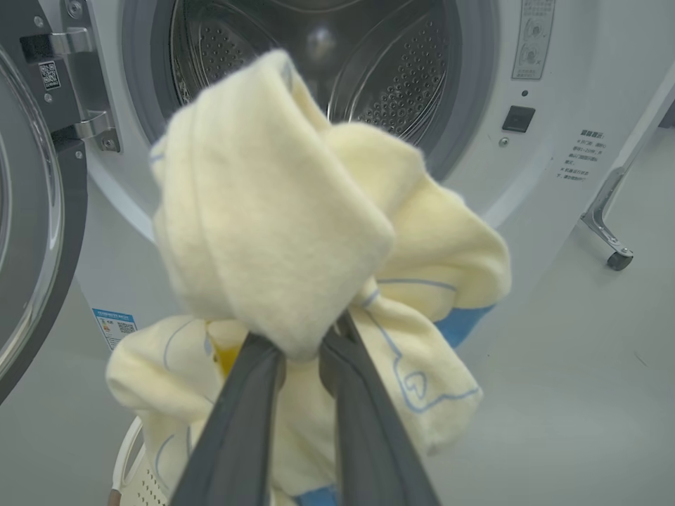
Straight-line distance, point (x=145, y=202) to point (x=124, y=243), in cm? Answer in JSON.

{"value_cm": 6.5}

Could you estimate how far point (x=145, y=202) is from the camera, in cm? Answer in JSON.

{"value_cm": 37.4}

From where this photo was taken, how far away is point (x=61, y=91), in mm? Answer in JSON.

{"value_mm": 258}

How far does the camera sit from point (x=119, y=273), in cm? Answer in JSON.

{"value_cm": 42.9}

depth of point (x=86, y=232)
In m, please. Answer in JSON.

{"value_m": 0.387}

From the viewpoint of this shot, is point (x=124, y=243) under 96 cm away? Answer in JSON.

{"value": true}

